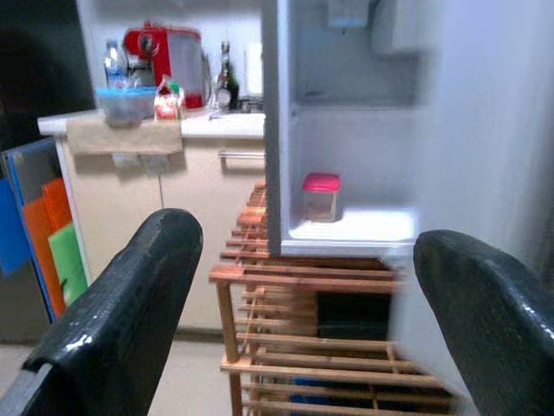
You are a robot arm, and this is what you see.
Quick one: point column 85, row 149 nearer the lens than the white door shelf at column 351, row 229?
1: No
2: Yes

1

What's the range from the camera to the red-lidded jar at column 320, row 196?
1: 119 cm
2: 60 cm

2

What is the direct line distance between the white door shelf at column 351, row 229 and the red-lidded jar at column 320, row 196?
1: 8 cm
2: 4 cm
3: 2 cm

1

For this image, is point column 209, row 54 less than 170 cm away from the camera?
1: No
2: Yes

2

how far away is point column 149, row 305 from the camera in this shot
1: 2 cm
2: 14 cm
3: 7 cm
4: 3 cm

3

